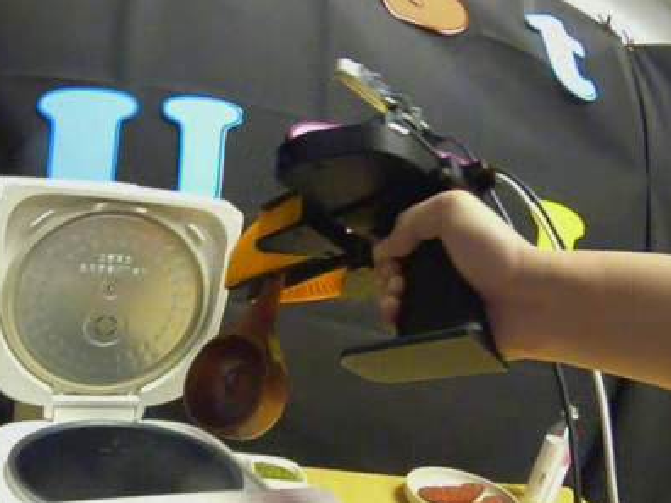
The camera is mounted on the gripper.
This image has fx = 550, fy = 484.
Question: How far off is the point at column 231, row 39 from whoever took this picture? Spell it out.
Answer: Ninety-two centimetres.

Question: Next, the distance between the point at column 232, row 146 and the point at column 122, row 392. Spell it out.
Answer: Fifty-four centimetres.

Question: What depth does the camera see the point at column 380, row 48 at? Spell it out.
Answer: One hundred two centimetres.

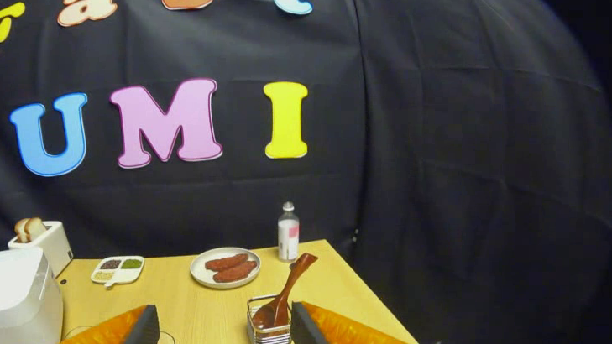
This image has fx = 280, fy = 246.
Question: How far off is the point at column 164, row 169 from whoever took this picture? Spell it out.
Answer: Eighty centimetres.

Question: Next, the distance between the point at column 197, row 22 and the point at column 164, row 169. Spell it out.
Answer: Sixty-three centimetres.

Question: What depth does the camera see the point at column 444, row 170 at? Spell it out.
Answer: Ninety-one centimetres.

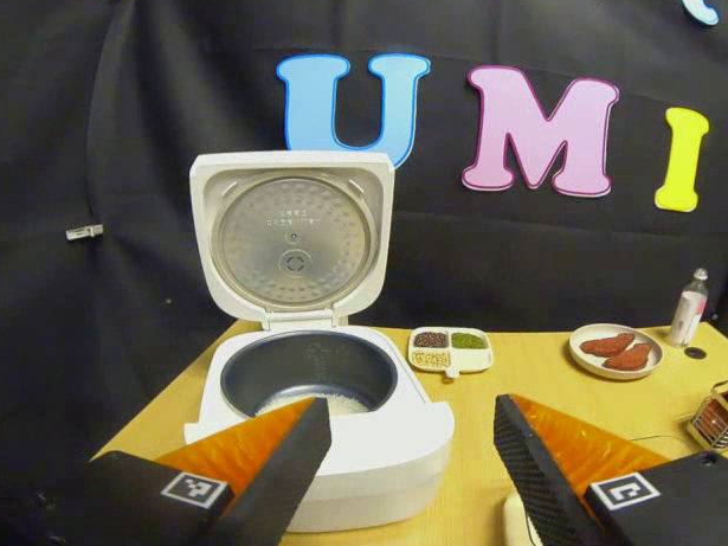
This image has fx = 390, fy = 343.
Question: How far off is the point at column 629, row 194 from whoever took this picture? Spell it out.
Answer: Seventy centimetres.

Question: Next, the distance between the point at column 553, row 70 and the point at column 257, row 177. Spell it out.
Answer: Sixty-eight centimetres.

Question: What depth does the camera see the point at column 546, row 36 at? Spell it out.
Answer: Sixty centimetres.

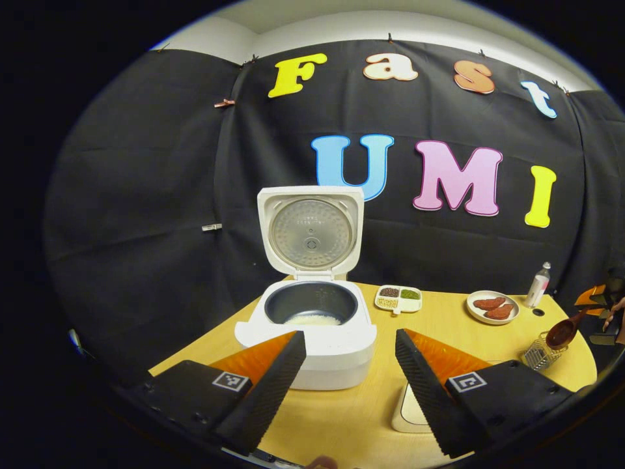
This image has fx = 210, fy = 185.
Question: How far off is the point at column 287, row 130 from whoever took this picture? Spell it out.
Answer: Eighty-one centimetres.

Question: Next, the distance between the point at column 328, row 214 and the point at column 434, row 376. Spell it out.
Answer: Forty-two centimetres.

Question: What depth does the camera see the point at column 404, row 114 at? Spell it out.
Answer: Sixty-three centimetres.

